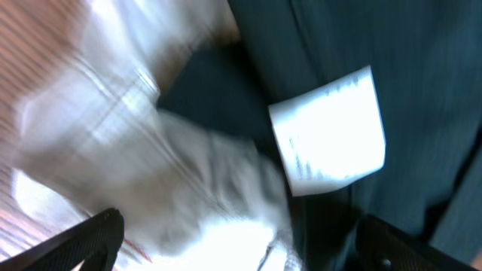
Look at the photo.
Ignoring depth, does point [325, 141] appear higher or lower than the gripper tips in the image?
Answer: Higher.
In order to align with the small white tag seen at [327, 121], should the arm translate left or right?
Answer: Right.
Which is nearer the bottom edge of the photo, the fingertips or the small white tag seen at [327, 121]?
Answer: The fingertips.
